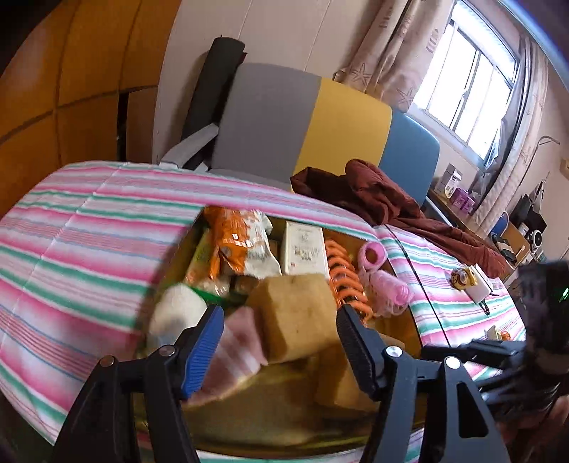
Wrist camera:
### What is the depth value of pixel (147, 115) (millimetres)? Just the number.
873

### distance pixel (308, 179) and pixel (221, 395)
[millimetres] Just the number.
603

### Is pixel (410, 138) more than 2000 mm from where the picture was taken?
no

